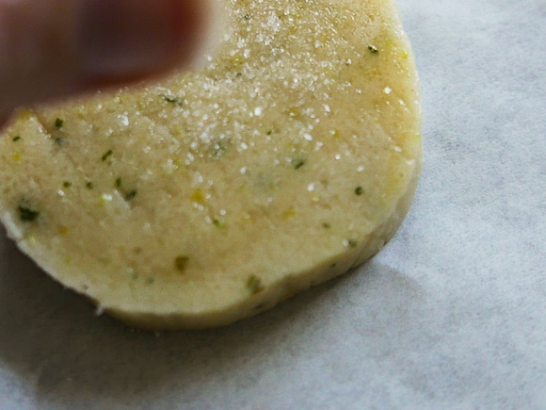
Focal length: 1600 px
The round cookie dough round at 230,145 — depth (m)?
The round cookie dough round at 230,145 sits about 0.179 m away.
